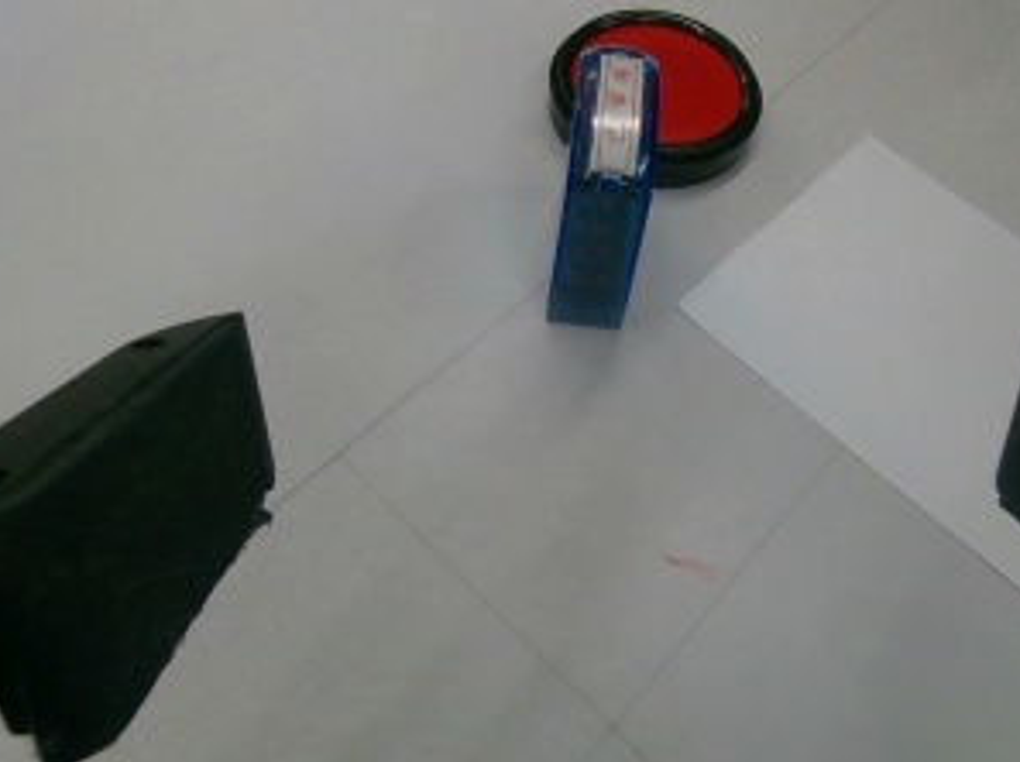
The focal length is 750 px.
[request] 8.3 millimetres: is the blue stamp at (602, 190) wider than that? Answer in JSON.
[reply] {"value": true}
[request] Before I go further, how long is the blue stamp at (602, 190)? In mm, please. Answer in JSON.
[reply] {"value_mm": 69}
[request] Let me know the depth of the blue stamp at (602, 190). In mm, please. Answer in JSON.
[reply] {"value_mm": 166}
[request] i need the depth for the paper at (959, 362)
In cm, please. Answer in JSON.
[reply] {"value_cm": 21.8}
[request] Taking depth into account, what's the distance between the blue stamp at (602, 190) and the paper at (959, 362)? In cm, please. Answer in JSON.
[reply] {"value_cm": 12.3}
